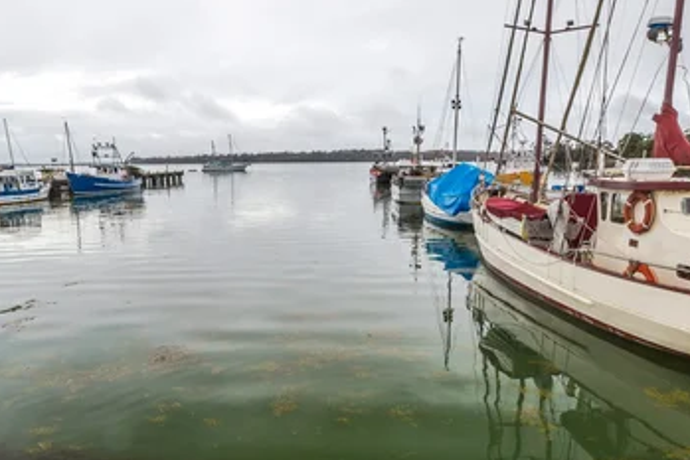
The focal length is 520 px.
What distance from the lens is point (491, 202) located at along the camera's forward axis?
21761 millimetres

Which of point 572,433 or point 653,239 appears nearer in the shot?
point 572,433

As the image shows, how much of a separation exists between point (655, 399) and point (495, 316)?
5.87 m

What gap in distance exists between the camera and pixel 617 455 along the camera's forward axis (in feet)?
25.5

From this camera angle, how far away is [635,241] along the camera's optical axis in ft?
42.4

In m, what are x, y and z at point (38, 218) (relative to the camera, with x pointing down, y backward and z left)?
(-0.75, -42.53, 24.60)

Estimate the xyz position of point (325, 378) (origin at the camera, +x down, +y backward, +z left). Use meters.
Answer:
(3.03, -10.32, 0.40)

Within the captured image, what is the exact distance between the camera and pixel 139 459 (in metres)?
7.39

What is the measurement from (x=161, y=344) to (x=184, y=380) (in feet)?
7.64

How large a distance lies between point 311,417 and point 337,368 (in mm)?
2237

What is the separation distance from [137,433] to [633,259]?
11287 mm

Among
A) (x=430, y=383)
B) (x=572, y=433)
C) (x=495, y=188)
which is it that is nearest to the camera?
(x=572, y=433)

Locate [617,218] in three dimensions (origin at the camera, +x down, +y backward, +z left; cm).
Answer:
(-24, -1371, -709)

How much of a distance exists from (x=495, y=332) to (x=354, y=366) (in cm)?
473

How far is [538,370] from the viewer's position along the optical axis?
36.7ft

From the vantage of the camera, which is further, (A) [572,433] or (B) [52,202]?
(B) [52,202]

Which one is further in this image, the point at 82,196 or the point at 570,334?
the point at 82,196

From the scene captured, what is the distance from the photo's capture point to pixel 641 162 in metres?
12.7

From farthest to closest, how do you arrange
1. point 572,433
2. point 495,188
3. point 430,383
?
point 495,188 > point 430,383 > point 572,433

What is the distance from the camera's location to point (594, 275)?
1302 cm

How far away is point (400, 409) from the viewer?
901cm

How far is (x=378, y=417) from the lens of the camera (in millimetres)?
8697

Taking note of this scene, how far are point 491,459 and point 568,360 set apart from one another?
5165mm
